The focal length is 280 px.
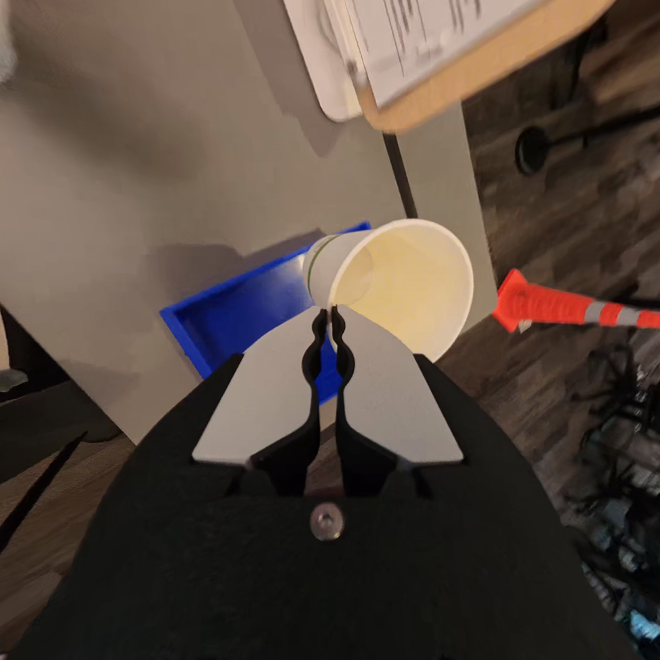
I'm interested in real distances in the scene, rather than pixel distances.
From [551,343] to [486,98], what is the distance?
1.639 m

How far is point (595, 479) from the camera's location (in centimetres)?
280.2

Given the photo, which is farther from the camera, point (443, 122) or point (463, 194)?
point (463, 194)

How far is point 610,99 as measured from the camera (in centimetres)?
170.1

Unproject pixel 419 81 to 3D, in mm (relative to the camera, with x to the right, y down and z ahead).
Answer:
(94, -261, 291)

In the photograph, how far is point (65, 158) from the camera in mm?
322

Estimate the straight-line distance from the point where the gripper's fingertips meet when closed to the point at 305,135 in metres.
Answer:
0.396

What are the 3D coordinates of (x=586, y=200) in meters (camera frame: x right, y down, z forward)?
(1.691, -0.854, 1.827)

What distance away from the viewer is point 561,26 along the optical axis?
22.8cm

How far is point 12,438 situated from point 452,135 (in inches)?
33.68

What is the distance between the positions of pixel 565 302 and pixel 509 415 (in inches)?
37.99

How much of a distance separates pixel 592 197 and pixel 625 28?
106.3 centimetres

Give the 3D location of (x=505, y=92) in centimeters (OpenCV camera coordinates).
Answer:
(88.2, -119.4, 139.1)

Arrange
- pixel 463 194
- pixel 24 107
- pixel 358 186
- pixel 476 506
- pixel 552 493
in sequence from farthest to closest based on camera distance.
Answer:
1. pixel 552 493
2. pixel 463 194
3. pixel 358 186
4. pixel 24 107
5. pixel 476 506

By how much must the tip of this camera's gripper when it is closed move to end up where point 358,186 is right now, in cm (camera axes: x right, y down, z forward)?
(4.9, -23.2, 32.4)

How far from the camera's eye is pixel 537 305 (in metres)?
1.523

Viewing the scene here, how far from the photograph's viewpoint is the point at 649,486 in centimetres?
316.1

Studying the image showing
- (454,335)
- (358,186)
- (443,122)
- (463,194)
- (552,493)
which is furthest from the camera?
(552,493)

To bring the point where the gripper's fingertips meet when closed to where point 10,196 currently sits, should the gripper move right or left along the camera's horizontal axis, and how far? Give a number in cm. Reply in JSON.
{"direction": "left", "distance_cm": 35.8}

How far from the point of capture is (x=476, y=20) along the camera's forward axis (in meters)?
0.248

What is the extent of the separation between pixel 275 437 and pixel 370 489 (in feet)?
0.516

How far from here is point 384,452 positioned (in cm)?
6.5

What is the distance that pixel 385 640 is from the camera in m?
0.038

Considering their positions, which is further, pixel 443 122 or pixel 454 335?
pixel 443 122

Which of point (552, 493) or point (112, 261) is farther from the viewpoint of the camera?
point (552, 493)

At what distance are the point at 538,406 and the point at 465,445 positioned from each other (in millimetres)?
2667

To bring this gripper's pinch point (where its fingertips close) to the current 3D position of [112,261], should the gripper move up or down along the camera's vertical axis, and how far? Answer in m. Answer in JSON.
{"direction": "up", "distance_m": 0.079}
